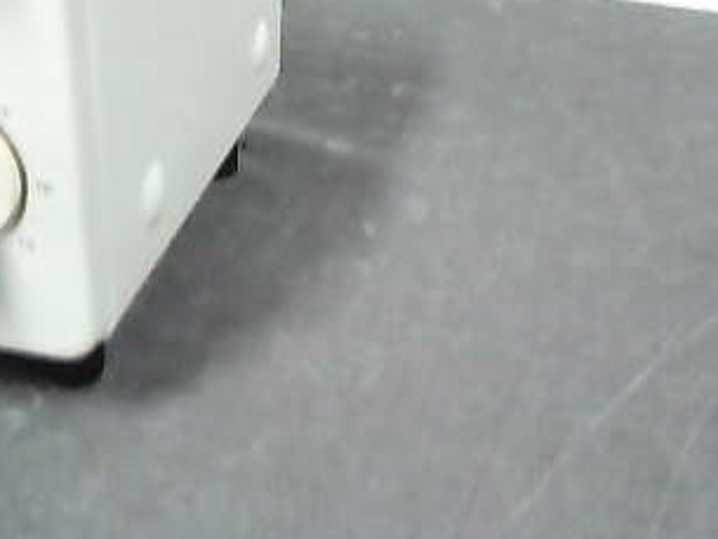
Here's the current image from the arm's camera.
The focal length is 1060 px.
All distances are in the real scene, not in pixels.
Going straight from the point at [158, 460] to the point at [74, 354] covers 3.8 centimetres.
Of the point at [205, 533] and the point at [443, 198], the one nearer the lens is the point at [205, 533].
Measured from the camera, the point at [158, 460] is 29.3 centimetres away.
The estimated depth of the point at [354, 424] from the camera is 31.3 centimetres.
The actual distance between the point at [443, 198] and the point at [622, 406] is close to 13.9 centimetres.
